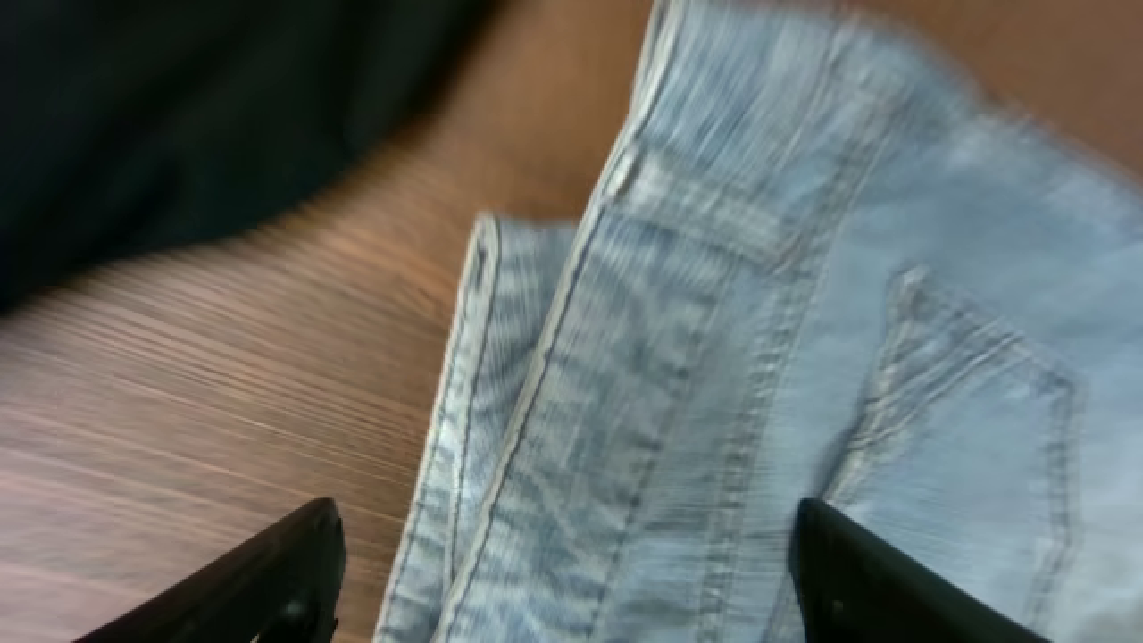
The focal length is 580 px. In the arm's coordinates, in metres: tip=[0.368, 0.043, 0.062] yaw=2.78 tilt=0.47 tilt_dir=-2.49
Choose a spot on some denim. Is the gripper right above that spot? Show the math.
Denim: at (827, 315)
Going straight down, the gripper lands at: (499, 419)
Error right in the image ~ 0.115 m
Error up in the image ~ 0.031 m
Image right, in the arm's axes = (cos(yaw), sin(yaw)) = (cos(2.78), sin(2.78)) = (-0.935, 0.354)
Image up, in the arm's axes = (-sin(yaw), cos(yaw)) = (-0.354, -0.935)
Move = error right * image right + error up * image up = 0.115 * (-0.935, 0.354) + 0.031 * (-0.354, -0.935) = (-0.118, 0.012) m
Goal = tip + move = (0.368, 0.043) + (-0.118, 0.012) = (0.250, 0.055) m
Length of the move = sqrt((-0.118)**2 + 0.012**2) = 0.119 m
Lined up (within 0.02 m)? 0.119 >= 0.02, so no
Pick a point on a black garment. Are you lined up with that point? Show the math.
Black garment: at (191, 108)
Going straight down, the gripper lands at: (499, 419)
Error right in the image ~ -0.072 m
Error up in the image ~ 0.078 m
Image right, in the arm's axes = (cos(yaw), sin(yaw)) = (cos(2.78), sin(2.78)) = (-0.935, 0.354)
Image up, in the arm's axes = (-sin(yaw), cos(yaw)) = (-0.354, -0.935)
Move = error right * image right + error up * image up = -0.072 * (-0.935, 0.354) + 0.078 * (-0.354, -0.935) = (0.040, -0.098) m
Goal = tip + move = (0.368, 0.043) + (0.040, -0.098) = (0.408, -0.055) m
Length of the move = sqrt(0.040**2 + (-0.098)**2) = 0.106 m
Lined up (within 0.02 m)? 0.106 >= 0.02, so no
